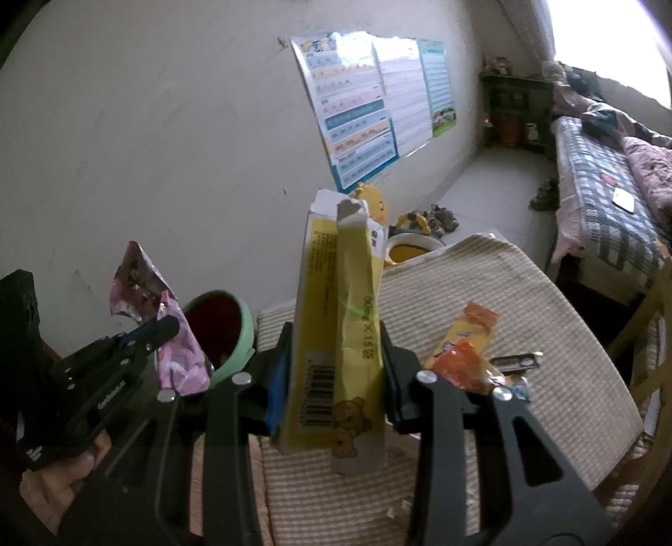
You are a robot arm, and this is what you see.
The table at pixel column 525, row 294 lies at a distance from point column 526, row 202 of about 125.7 centimeters.
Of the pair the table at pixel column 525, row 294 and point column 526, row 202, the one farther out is point column 526, row 202.
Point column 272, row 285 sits 80.4 centimeters from the camera.
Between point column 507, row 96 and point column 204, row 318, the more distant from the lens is point column 507, row 96.
